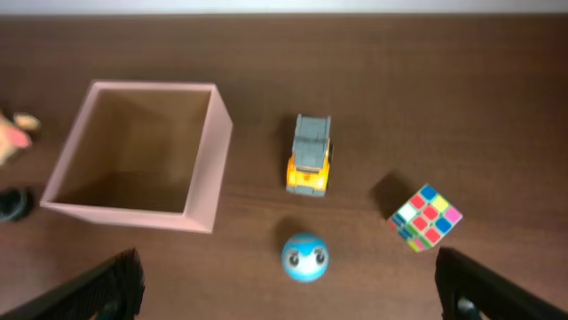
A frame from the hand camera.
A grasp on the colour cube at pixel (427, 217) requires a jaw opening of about 2.8 inches.
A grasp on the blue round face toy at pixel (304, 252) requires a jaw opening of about 2.2 inches.
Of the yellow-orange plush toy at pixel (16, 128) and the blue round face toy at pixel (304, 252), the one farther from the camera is the yellow-orange plush toy.
